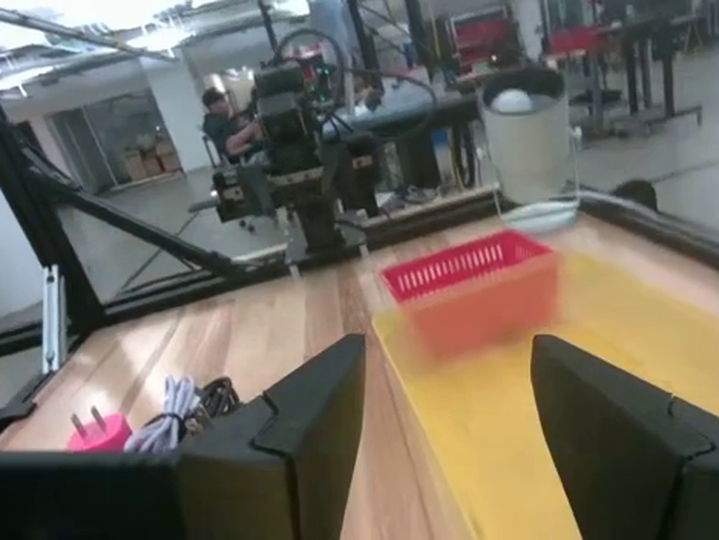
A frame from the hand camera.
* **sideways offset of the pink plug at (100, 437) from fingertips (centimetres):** 20.8 to the left
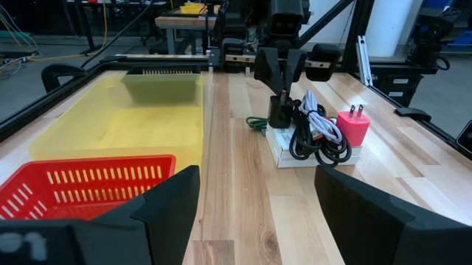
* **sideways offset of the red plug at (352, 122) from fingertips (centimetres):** 13.8 to the right
